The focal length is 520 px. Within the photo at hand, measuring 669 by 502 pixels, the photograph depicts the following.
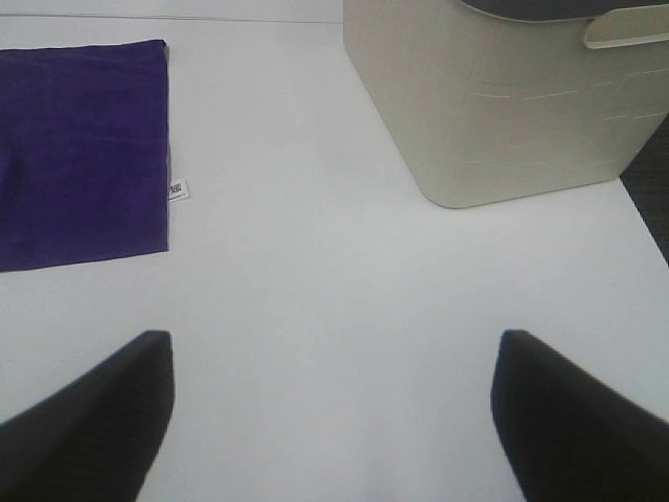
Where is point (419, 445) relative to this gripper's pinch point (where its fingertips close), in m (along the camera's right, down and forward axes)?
(0.054, 0.103, 0.213)

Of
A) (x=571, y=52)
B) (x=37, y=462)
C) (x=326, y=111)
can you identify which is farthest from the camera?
(x=326, y=111)

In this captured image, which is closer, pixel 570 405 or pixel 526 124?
pixel 570 405

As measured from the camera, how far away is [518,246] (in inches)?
16.98

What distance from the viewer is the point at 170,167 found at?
0.492 m

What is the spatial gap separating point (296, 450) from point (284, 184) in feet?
0.769

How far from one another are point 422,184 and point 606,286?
166mm

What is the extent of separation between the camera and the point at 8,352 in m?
0.376

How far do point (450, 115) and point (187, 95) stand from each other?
0.306 meters

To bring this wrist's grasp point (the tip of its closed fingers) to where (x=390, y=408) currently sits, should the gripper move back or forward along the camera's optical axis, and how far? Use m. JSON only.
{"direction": "forward", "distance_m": 0.228}

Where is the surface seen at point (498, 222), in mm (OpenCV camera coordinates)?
(139, -9, 448)

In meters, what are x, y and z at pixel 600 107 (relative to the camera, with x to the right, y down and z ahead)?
(0.192, -0.091, 0.381)

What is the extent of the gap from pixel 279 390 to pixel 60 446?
0.292 m

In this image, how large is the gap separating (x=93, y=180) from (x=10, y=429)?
417mm

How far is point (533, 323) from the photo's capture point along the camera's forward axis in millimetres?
387

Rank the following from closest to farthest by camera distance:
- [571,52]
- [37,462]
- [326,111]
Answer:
1. [37,462]
2. [571,52]
3. [326,111]

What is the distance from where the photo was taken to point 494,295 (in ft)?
1.321

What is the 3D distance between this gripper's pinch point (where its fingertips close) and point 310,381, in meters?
0.251

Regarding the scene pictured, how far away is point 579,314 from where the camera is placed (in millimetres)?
392

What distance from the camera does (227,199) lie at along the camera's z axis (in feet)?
1.538

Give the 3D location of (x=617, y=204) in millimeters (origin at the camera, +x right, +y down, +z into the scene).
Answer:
(245, -25, 458)

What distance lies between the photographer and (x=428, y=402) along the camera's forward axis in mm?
351

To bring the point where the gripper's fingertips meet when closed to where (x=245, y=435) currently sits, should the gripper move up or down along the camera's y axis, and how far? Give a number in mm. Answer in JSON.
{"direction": "down", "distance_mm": 99}

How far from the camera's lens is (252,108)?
0.546 meters

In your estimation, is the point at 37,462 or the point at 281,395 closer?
the point at 37,462

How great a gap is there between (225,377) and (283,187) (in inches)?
7.20

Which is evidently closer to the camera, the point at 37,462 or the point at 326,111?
the point at 37,462
